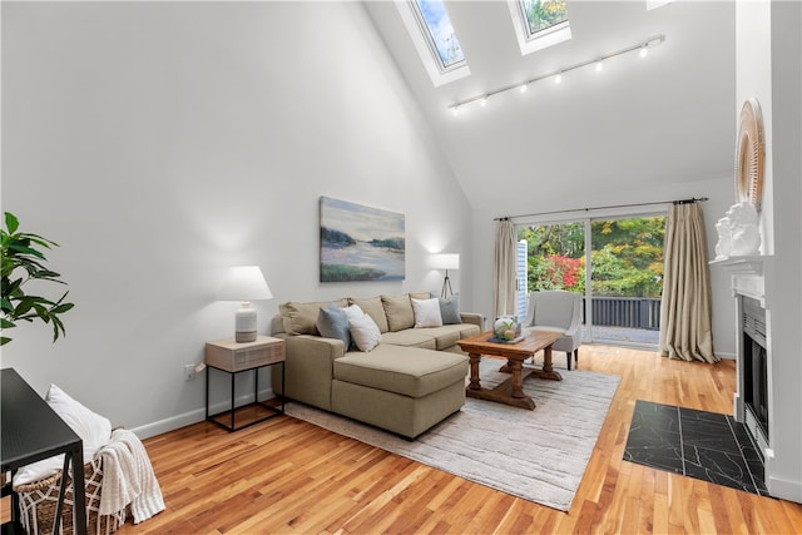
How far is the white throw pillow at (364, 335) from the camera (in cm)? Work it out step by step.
Opposite edges: (359, 316), (371, 351)
Physical size ≈ 30.9 cm
Size in the image = √((371 - 359)² + (351 - 316)²) = 37 px
Focal length ≈ 380 px
Depth = focal length × physical size / size in the image = 380 × 30.9 / 37 = 317.4 cm
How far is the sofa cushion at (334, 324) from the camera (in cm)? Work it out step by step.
Opposite edges: (337, 305), (345, 351)
Physical size ≈ 38.9 cm
Size in the image = √((345 - 337)² + (351 - 305)²) = 47 px
Depth = focal length × physical size / size in the image = 380 × 38.9 / 47 = 314.5 cm
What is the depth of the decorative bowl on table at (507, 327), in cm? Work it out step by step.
Opposite edges: (493, 329), (521, 329)
Physical size ≈ 26.2 cm
Size in the image = 521 - 493 = 28 px
Depth = focal length × physical size / size in the image = 380 × 26.2 / 28 = 355.6 cm
